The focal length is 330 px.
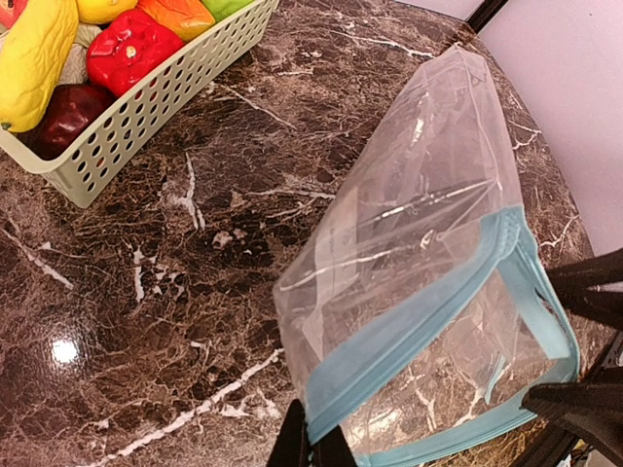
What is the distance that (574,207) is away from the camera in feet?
1.54

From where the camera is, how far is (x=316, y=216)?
0.942 feet

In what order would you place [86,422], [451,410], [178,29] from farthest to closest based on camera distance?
[451,410] → [178,29] → [86,422]

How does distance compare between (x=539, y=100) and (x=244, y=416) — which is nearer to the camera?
(x=244, y=416)

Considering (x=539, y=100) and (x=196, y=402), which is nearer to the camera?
(x=196, y=402)

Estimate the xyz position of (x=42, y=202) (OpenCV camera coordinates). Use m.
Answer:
(-0.212, -0.026, 0.213)

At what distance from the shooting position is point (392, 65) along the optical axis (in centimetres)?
40.2

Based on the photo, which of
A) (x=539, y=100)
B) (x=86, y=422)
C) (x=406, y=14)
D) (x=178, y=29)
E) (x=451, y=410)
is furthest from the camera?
(x=539, y=100)

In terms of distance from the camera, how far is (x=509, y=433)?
0.28 meters

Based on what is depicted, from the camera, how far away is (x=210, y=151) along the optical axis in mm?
276

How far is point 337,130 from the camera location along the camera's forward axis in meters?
0.33

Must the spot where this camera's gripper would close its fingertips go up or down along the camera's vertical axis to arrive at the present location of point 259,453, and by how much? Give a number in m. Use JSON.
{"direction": "down", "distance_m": 0.107}

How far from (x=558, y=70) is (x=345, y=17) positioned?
46.0 cm

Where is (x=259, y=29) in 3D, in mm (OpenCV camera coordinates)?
(-46, -217, 307)

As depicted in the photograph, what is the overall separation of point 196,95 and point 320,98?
0.13 metres

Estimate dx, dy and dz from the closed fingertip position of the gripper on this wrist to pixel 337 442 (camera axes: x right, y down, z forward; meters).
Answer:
(0.005, -0.006, -0.026)

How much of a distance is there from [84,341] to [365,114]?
344mm

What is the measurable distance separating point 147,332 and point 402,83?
1.326ft

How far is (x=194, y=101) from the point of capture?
0.940 feet

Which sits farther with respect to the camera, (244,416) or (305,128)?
(305,128)

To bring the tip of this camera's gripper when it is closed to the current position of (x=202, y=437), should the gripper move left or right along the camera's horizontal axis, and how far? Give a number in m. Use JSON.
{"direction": "left", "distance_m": 0.074}

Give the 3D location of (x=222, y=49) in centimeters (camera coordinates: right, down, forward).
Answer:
(-7.3, -16.9, 26.6)

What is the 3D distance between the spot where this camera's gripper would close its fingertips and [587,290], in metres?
0.12

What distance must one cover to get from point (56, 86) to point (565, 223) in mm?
668

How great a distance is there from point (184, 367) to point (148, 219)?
0.376ft

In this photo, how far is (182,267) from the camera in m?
0.24

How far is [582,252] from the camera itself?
43.4 centimetres
